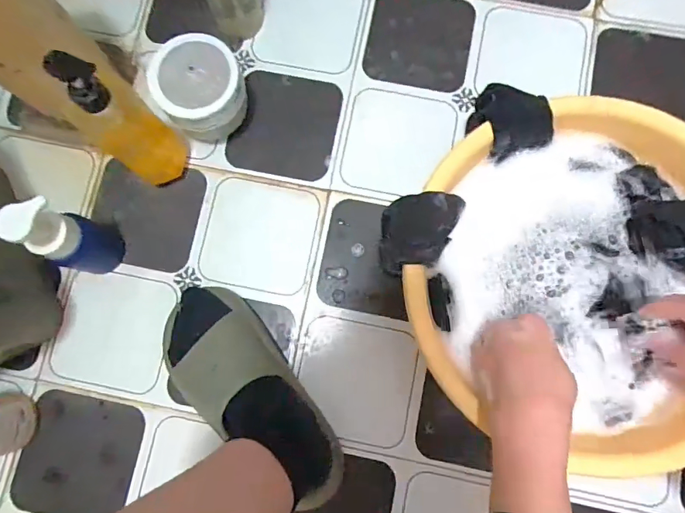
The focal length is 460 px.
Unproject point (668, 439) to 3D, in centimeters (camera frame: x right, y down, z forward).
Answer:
(29.8, 16.7, 42.4)

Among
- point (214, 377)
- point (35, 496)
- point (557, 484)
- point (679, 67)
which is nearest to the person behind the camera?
point (557, 484)

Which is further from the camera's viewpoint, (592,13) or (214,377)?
(592,13)

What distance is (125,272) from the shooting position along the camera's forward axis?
21.93 inches

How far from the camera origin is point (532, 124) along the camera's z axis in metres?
0.466

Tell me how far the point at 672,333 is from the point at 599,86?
1.166 feet

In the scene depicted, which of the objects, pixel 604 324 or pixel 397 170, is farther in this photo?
pixel 397 170

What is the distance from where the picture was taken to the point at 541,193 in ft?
1.613

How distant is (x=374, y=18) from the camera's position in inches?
24.08

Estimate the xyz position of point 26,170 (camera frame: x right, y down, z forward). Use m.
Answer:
(-0.393, -0.107, 0.560)

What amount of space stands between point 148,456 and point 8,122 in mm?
449

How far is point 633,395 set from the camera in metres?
0.463

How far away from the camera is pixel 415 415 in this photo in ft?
1.764

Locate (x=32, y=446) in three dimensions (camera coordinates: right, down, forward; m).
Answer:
(-0.380, 0.232, 0.552)

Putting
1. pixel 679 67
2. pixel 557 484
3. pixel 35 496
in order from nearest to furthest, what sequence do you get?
pixel 557 484, pixel 35 496, pixel 679 67

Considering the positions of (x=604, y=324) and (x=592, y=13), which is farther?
(x=592, y=13)

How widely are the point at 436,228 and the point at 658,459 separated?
0.293 m

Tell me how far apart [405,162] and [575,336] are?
0.282 m

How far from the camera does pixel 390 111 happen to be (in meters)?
0.593

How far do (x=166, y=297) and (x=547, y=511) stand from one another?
1.580 ft

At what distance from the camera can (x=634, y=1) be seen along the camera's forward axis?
0.621m

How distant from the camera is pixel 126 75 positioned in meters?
0.565

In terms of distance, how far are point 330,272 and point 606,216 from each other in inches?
12.25
